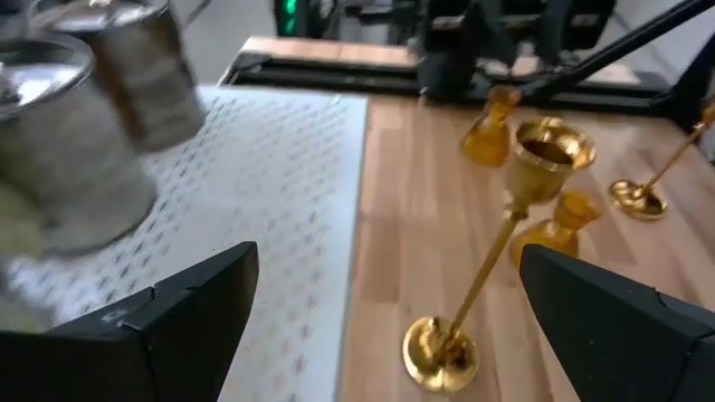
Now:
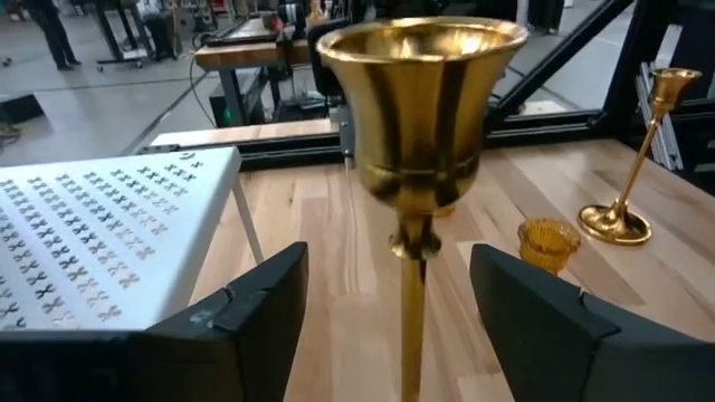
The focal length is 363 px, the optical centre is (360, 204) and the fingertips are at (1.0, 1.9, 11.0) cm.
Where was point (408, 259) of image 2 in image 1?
[510, 221]
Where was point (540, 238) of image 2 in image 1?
[572, 204]
